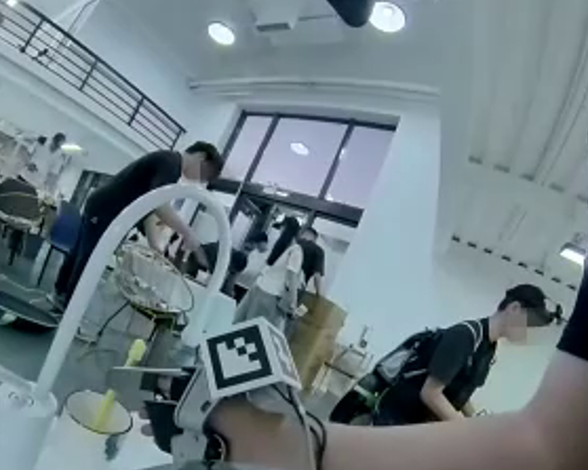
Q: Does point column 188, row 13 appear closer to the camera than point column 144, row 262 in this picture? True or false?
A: False
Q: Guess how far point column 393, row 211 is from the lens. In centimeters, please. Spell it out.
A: Four hundred seventy-six centimetres
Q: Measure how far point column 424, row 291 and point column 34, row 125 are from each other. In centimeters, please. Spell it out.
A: Six hundred fifty-two centimetres
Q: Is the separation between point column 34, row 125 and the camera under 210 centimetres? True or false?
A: False
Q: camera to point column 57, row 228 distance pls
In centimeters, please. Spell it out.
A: Two hundred sixteen centimetres
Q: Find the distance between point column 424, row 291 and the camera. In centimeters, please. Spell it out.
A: Four hundred twenty-eight centimetres
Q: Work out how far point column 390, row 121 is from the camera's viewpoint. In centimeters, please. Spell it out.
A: Five hundred forty-five centimetres
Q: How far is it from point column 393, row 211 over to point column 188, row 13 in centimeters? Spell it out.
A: Four hundred eighty-one centimetres
